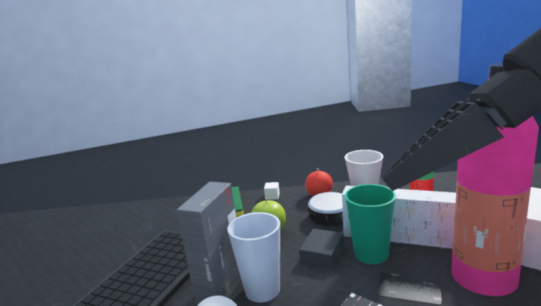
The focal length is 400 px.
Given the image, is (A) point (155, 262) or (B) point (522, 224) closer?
(B) point (522, 224)

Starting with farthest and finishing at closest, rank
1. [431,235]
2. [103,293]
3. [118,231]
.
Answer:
[118,231] → [431,235] → [103,293]

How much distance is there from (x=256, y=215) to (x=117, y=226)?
1.312ft

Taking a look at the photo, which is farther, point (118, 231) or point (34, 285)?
point (118, 231)

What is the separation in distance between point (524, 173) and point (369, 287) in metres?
0.26

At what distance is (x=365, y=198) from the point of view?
678 millimetres

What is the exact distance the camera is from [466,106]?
13.64 inches

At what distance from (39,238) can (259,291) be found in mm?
541

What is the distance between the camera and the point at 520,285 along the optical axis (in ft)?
1.87

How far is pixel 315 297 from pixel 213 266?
0.521 ft

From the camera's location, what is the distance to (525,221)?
52.9 centimetres

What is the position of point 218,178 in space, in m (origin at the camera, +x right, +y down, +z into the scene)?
(-0.350, 0.174, 2.709)

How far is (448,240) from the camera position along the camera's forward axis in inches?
26.10

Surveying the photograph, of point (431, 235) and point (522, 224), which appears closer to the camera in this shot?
point (522, 224)

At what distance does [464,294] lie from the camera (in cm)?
56.5

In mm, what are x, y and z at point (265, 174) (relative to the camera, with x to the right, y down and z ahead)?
(-32, 147, 2686)

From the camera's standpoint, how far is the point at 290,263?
0.68 metres

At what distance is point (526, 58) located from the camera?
31.7 centimetres

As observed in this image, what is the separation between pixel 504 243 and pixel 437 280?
11.5 cm

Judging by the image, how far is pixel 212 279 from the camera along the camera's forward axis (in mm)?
561

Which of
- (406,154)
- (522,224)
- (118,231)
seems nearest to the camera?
(406,154)

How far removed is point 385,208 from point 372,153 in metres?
0.32

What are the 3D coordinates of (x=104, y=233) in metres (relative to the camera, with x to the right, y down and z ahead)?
(-0.345, 0.168, 0.839)
